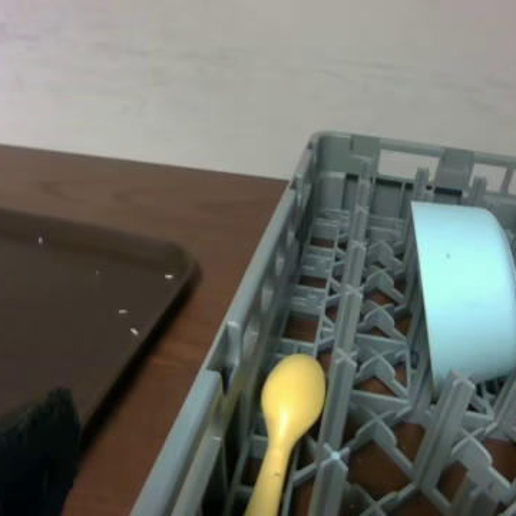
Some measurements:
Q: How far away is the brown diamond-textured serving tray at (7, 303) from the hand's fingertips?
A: Distance is 343mm.
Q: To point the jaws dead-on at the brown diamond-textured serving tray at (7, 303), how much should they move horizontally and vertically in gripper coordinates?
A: You'd move 225mm to the left and 109mm down.
